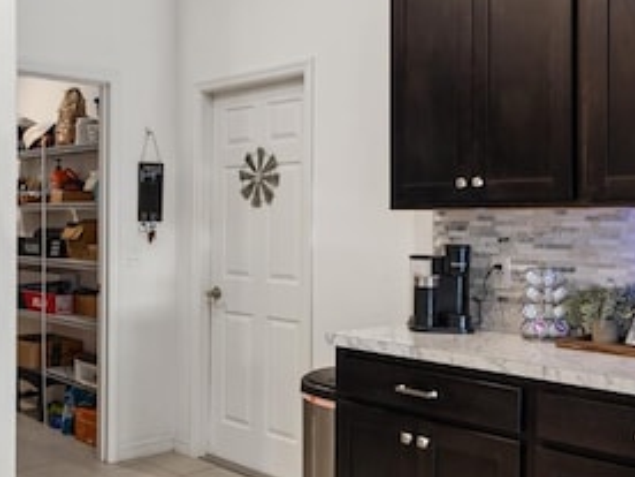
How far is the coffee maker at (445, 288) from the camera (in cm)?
329.9
